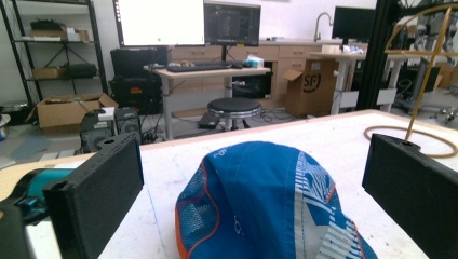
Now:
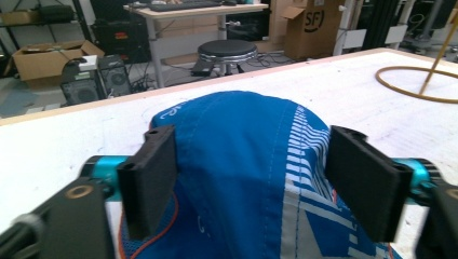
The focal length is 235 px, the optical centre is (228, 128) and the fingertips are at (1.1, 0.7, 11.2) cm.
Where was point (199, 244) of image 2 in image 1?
[235, 242]
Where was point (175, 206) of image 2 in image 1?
[217, 219]
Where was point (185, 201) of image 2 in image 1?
[226, 211]
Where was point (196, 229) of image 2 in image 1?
[233, 232]
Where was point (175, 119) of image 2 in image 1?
[225, 157]
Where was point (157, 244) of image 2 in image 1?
[207, 242]
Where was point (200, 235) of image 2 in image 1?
[236, 236]
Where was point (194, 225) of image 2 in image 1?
[232, 229]
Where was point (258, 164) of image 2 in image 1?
[279, 179]
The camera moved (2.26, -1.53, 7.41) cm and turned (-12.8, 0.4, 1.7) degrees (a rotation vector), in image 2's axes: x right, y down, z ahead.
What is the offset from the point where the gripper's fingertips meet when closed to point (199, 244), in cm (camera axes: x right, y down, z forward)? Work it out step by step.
In image 1: (235, 242)
Lens distortion: small
Corrected for the turn = (235, 242) rotated by (12.8, -0.4, -1.7) degrees = (235, 182)
Shift in y = 182 - 244 = -62 px
Pixels from centre = 182 - 128 = 54 px
Depth = (focal length * move down - pixels from centre * move ahead) / shift = (235 * (-1.53) - 54 * 7.41) / (-62) = (-359.55 - 400.14) / (-62) = -759.69 / (-62) = 12.3 cm
Right of the camera = (x - centre x) * depth / focal length = (199 - 228) * 12.3 / 235 = -1.5 cm
Down from the camera = (y - centre y) * depth / focal length = (244 - 128) * 12.3 / 235 = 6.1 cm
Offset = (right, down, depth) - fingertips = (-1.5, 6.1, 12.3) - (1.1, 0.7, 11.2) = (-2.6, 5.4, 1.1) cm
Between the fingers? no
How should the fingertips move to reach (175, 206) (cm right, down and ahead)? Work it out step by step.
In image 1: (217, 219)
Lens distortion: small
Corrected for the turn = (217, 219) rotated by (12.8, -0.4, -1.7) degrees = (218, 163)
Shift in x = 218 - 175 = 43 px
Pixels from centre = 218 - 228 = -10 px
Depth = (focal length * move right - pixels from centre * move ahead) / shift = (235 * 2.26 - (-10) * 7.41) / 43 = (531.1 - (-74.1)) / 43 = 605.2 / 43 = 14.1 cm
Right of the camera = (x - centre x) * depth / focal length = (175 - 228) * 14.1 / 235 = -3.2 cm
Down from the camera = (y - centre y) * depth / focal length = (206 - 128) * 14.1 / 235 = 4.7 cm
Offset = (right, down, depth) - fingertips = (-3.2, 4.7, 14.1) - (1.1, 0.7, 11.2) = (-4.3, 4.0, 2.9) cm
Between the fingers? no
